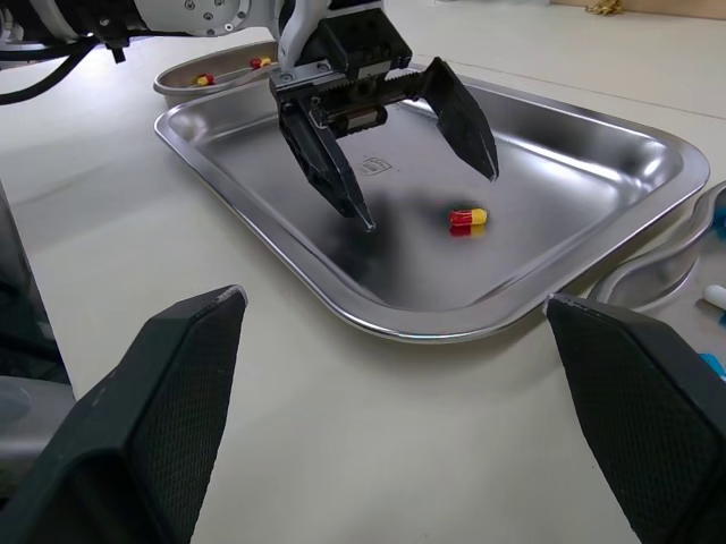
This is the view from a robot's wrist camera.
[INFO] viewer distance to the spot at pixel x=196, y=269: 239mm.
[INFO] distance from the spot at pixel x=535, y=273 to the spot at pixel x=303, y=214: 140mm.
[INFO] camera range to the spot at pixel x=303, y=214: 257mm.
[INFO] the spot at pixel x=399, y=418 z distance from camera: 156mm.
